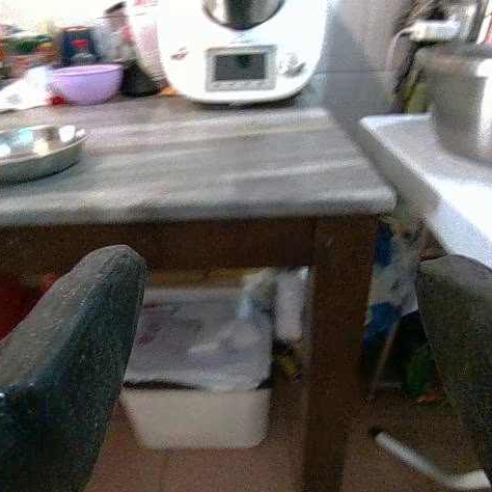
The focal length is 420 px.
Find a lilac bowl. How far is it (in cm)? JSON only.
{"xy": [84, 85], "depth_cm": 80.7}
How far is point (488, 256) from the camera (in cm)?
31.2
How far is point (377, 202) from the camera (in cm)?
38.0
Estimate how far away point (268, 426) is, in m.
0.995
